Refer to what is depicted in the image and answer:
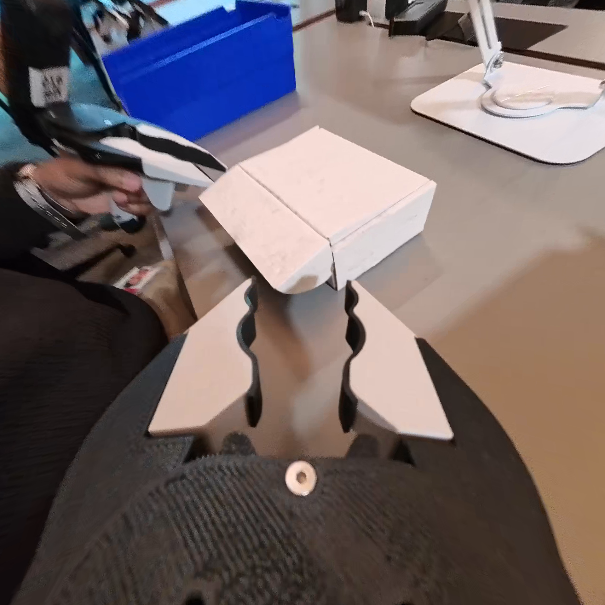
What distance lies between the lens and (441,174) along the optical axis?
0.282m

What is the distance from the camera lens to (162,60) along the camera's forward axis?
47.7cm

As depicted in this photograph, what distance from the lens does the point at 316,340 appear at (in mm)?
208

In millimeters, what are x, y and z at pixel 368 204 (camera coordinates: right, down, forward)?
(50, -74, 193)

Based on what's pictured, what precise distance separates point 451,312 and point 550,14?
0.635 meters

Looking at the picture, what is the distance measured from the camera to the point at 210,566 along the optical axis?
0.040 metres

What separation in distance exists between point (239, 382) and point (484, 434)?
0.064 metres

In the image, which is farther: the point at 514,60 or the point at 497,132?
the point at 514,60

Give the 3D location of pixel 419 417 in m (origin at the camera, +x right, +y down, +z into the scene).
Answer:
(0.030, 0.029, 0.065)

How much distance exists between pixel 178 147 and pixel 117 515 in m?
0.331

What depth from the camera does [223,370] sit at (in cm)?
7.7

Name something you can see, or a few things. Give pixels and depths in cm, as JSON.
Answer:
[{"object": "white mailer box", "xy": [343, 183], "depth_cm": 21.1}, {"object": "blue bin", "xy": [209, 72], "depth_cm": 37.9}]

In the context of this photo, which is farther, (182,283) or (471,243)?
(182,283)

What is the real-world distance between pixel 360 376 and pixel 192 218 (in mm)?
323

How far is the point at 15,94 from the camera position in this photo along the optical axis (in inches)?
8.82

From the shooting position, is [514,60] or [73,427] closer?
[73,427]

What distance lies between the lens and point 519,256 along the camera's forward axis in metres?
0.213

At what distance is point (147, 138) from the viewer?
0.273 meters
